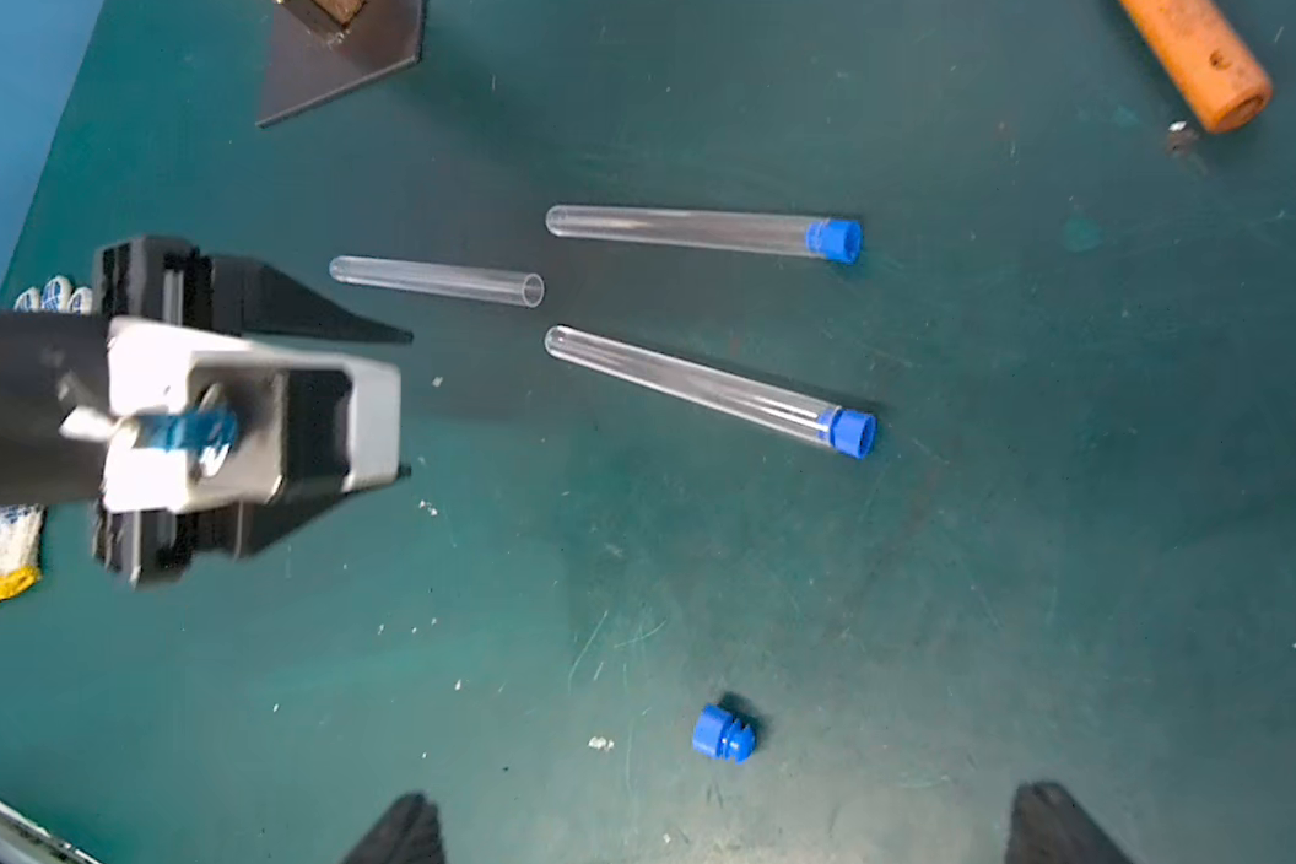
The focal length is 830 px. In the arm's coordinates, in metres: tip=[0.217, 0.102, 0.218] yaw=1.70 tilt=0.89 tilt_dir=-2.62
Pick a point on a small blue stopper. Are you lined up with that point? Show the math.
Small blue stopper: at (725, 740)
Where the gripper would land if lowered straight down: (981, 751)
Error right in the image ~ -0.090 m
Error up in the image ~ 0.001 m
Image right, in the arm's axes = (cos(yaw), sin(yaw)) = (cos(1.70), sin(1.70)) = (-0.129, 0.992)
Image up, in the arm's axes = (-sin(yaw), cos(yaw)) = (-0.992, -0.129)
Move = error right * image right + error up * image up = -0.090 * (-0.129, 0.992) + 0.001 * (-0.992, -0.129) = (0.011, -0.089) m
Target = tip + move = (0.217, 0.102) + (0.011, -0.089) = (0.228, 0.013) m
Distance to move = sqrt(0.011**2 + (-0.089)**2) = 0.090 m
Lined up (within 0.02 m)? 0.090 >= 0.02, so no
